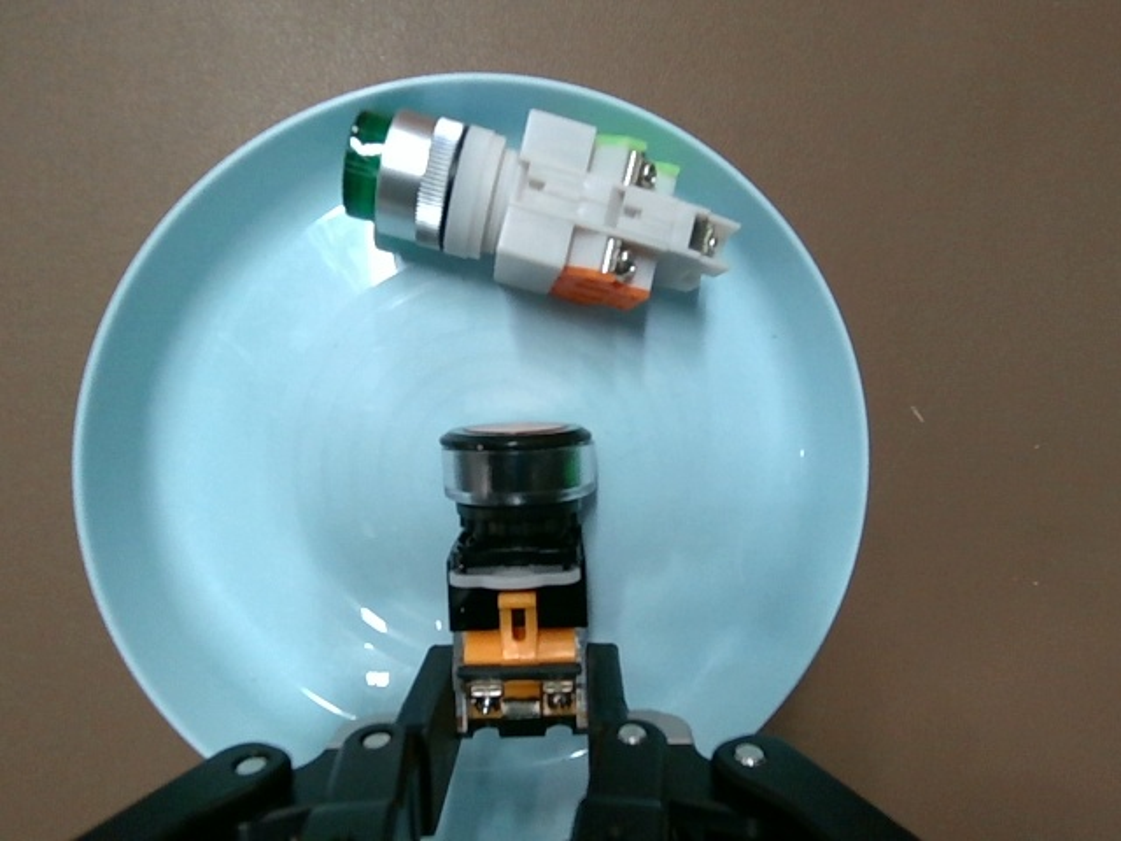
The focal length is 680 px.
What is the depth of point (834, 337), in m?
0.17
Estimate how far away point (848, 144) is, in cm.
18.2
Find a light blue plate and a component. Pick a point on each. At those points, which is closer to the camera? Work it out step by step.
Light blue plate: pixel (282, 368), depth ≈ 16.4 cm
Component: pixel (582, 223), depth ≈ 13.8 cm
Depths: 13.8 < 16.4
Answer: component
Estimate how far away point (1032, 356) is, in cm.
19.5
